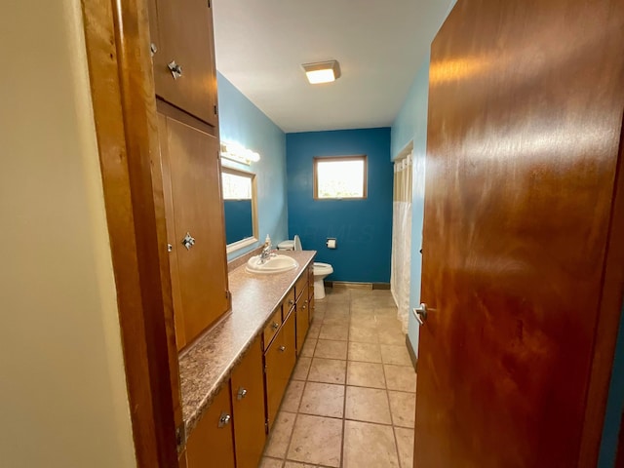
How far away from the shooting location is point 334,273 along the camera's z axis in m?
4.16

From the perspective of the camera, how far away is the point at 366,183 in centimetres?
393

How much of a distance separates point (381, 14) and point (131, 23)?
1.57m

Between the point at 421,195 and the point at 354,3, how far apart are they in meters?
1.31

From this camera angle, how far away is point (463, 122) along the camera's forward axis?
2.55ft

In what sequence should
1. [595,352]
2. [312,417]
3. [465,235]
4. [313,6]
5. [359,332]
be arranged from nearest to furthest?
1. [595,352]
2. [465,235]
3. [313,6]
4. [312,417]
5. [359,332]

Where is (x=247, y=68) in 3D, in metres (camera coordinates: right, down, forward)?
(-0.52, -1.32, 2.06)

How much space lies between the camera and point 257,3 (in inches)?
54.1

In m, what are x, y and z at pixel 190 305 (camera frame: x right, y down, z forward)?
(-0.50, 0.30, 1.07)

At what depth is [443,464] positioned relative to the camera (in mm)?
919

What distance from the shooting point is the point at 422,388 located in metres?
1.16

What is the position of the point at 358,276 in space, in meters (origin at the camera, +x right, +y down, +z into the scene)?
(0.74, 0.68, 4.11)

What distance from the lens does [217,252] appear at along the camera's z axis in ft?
4.16

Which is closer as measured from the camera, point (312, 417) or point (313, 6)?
point (313, 6)

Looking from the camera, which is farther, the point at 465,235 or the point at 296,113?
the point at 296,113

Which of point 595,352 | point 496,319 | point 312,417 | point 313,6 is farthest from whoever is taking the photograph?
point 312,417

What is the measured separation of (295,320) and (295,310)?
81mm

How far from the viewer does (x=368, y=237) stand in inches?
158

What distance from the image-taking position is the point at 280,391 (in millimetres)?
1692

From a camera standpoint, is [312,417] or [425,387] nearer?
[425,387]

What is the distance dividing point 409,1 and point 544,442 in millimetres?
1877

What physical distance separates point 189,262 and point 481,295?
1.04 m

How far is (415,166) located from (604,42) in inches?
75.3
